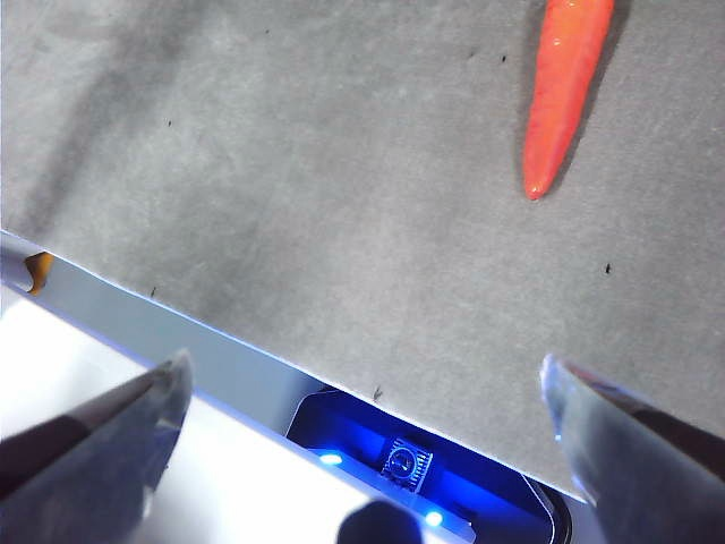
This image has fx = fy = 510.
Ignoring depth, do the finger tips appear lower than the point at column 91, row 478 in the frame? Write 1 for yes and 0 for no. 0
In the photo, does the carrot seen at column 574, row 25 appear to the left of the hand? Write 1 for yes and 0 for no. 0
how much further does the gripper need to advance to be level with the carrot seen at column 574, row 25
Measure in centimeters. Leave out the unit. 22.7
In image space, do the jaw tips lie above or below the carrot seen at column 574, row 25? below
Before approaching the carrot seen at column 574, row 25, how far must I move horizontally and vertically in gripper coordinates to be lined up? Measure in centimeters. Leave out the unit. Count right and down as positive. [12.3, -9.8]
